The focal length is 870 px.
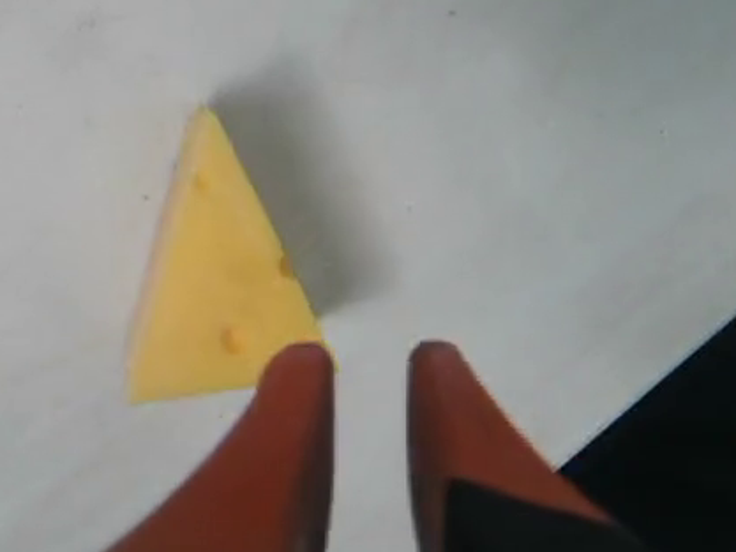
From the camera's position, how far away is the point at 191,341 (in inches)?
8.62

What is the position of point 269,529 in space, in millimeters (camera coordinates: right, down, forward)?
(-8, 21, 76)

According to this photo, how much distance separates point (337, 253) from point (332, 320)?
0.063 feet

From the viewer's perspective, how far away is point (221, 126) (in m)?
0.23

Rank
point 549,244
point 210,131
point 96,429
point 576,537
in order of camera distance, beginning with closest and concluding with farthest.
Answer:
point 576,537
point 210,131
point 96,429
point 549,244

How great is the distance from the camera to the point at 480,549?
74 mm

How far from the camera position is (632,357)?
10.94 inches

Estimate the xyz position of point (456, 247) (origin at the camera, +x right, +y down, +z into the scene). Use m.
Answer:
(0.026, -0.008, 0.253)

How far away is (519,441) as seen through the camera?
0.302 ft

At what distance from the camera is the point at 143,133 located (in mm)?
222

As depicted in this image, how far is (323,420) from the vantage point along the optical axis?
10.6cm

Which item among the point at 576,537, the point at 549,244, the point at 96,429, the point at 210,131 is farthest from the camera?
the point at 549,244

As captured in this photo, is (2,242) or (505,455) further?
(2,242)

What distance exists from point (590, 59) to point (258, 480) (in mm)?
200

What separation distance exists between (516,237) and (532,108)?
3.8cm

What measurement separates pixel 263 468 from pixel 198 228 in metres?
0.14

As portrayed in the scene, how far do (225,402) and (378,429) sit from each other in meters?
0.05

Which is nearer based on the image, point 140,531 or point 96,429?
point 140,531

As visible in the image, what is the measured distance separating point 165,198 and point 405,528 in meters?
0.12

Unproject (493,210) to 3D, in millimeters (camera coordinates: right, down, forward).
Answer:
(37, -19, 254)

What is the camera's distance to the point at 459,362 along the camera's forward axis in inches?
4.37

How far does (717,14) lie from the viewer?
0.26m

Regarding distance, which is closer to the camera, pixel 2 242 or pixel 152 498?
pixel 2 242
